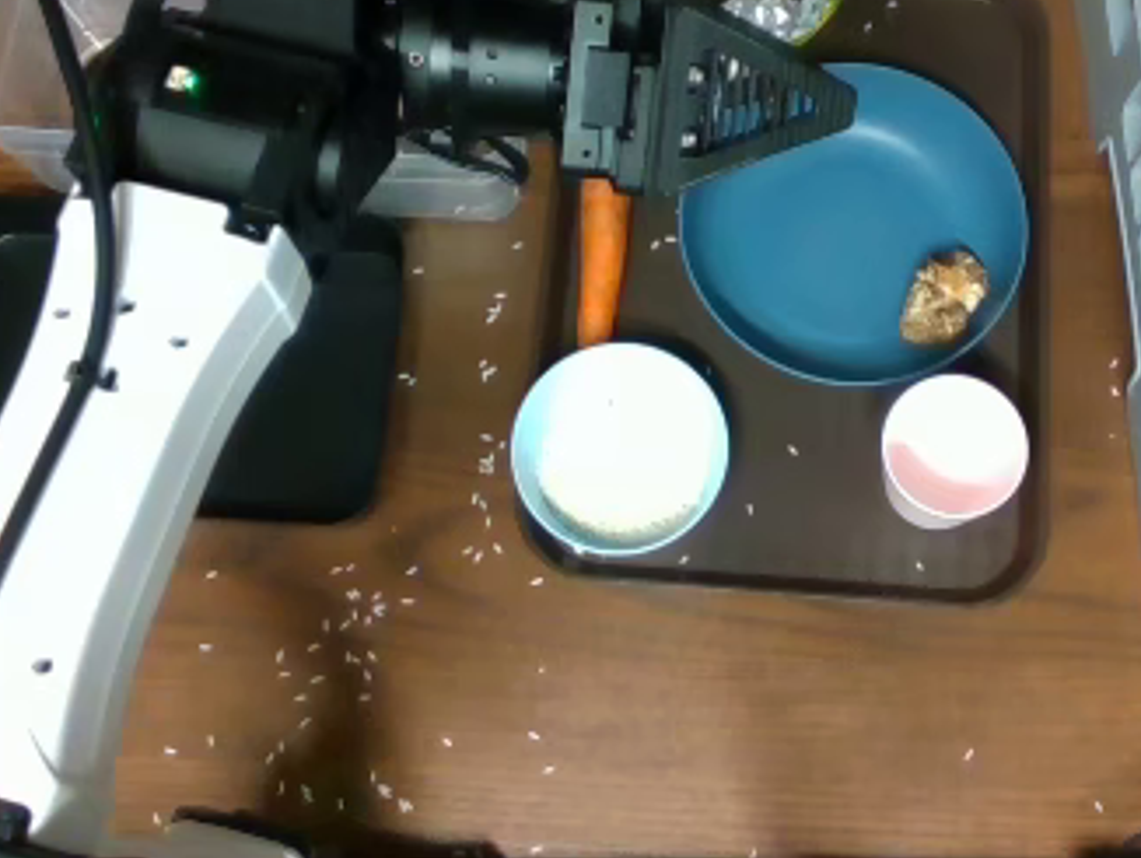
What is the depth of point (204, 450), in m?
0.47
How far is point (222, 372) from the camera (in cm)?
46.4
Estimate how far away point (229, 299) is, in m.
0.46
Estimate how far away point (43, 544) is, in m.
0.42
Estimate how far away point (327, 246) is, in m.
0.51
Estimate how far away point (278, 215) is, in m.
0.46
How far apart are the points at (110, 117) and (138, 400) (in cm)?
9.0
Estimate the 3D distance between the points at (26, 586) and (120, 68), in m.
0.16
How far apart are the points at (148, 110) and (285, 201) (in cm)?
5.1
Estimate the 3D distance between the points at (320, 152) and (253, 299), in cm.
5.1
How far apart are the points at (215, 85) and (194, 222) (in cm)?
4.5
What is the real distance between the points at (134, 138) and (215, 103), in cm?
2.5
